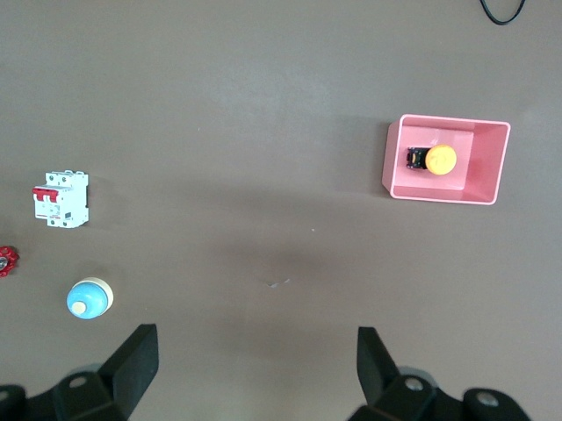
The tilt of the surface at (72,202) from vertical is 0°.
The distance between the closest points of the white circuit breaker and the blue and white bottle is 9cm.
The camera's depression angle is 79°.
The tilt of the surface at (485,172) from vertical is 5°.
